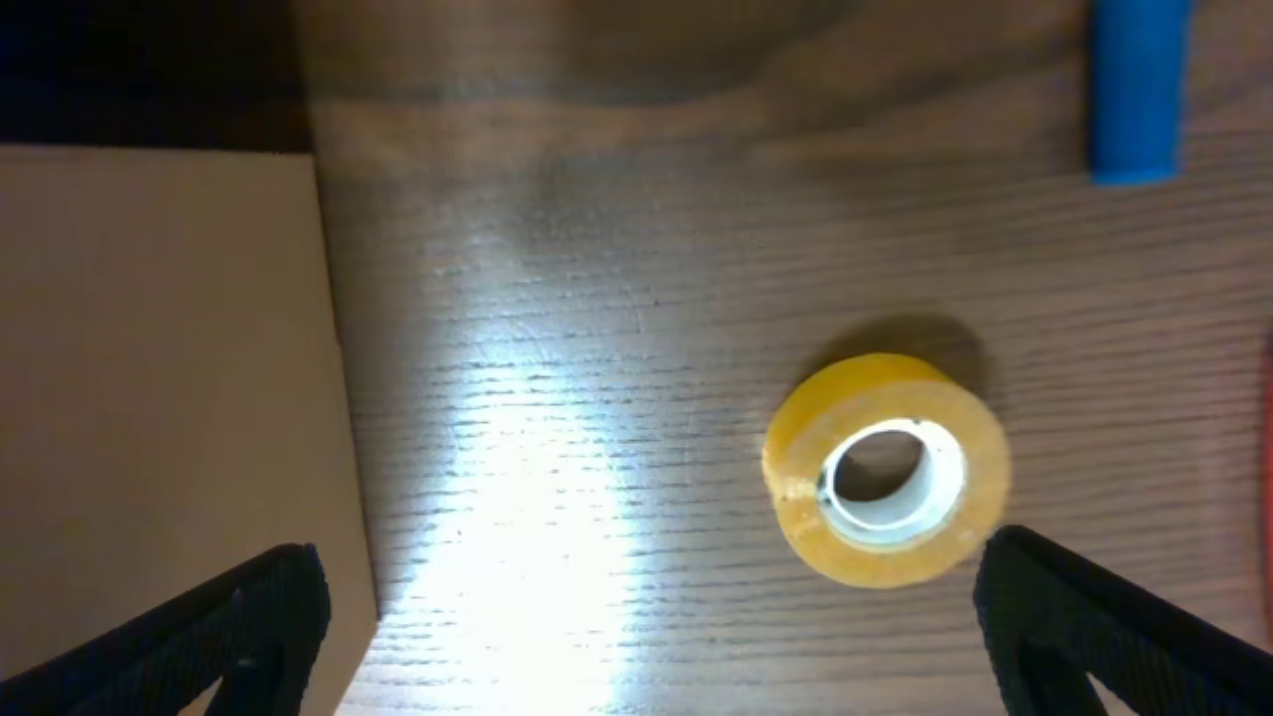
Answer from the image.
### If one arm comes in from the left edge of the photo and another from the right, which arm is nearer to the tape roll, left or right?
right

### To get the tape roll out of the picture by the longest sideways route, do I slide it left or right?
left

